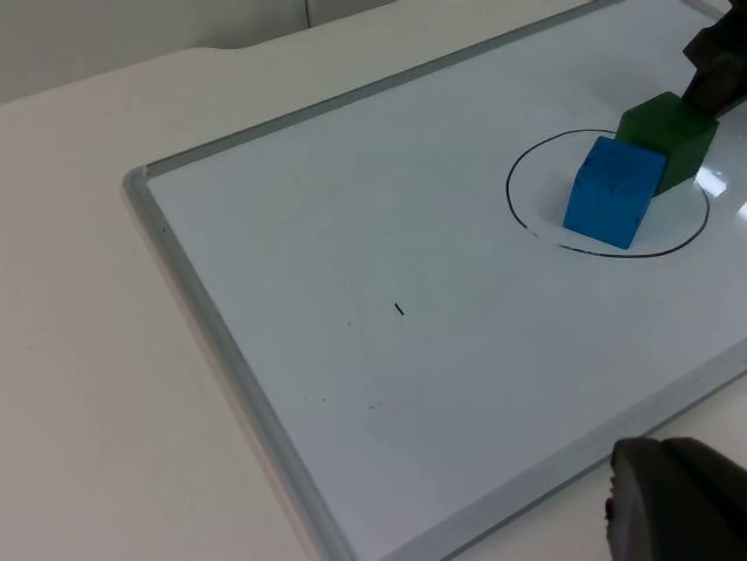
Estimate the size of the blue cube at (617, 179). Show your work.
Physical span ≈ 6.8 cm
Endpoints: (595, 239), (630, 145)
Span in the image = sqrt((630 - 595)^2 + (239 - 145)^2) = 100 px
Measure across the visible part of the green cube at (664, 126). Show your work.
Physical span ≈ 6.6 cm
Endpoints: (647, 101), (696, 171)
Span in the image = sqrt((696 - 647)^2 + (171 - 101)^2) = 85 px
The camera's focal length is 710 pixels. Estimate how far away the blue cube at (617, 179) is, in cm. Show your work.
Distance = focal length * physical span / span in the image = 710 * 6.8 / 100 = 48.3 cm
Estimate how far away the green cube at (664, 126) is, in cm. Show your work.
Distance = focal length * physical span / span in the image = 710 * 6.6 / 85 = 55.1 cm
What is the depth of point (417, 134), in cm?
60.2
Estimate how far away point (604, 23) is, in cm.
70.5
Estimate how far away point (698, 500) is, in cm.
9.5
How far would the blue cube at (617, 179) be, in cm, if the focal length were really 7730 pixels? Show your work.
Distance = focal length * physical span / span in the image = 7730 * 6.8 / 100 = 525.6 cm
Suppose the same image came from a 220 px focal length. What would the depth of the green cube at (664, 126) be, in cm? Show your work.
Distance = focal length * physical span / span in the image = 220 * 6.6 / 85 = 17.1 cm
